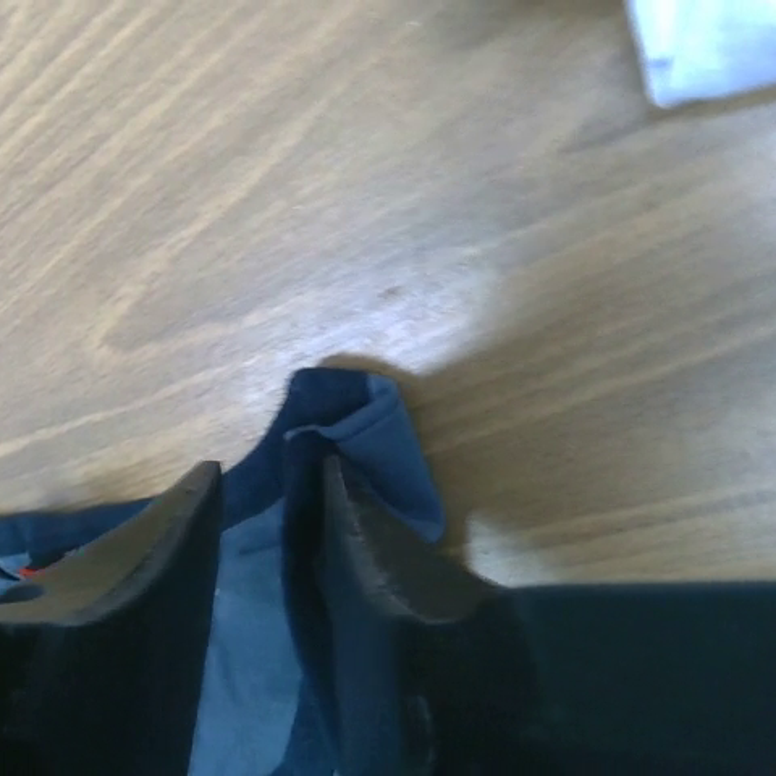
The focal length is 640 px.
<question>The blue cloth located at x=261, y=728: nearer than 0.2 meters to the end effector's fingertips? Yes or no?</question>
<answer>Yes</answer>
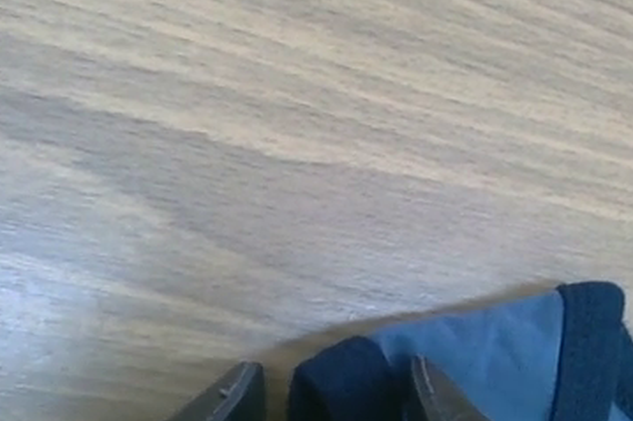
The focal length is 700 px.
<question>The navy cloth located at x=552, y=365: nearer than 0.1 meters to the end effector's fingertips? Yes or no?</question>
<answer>Yes</answer>
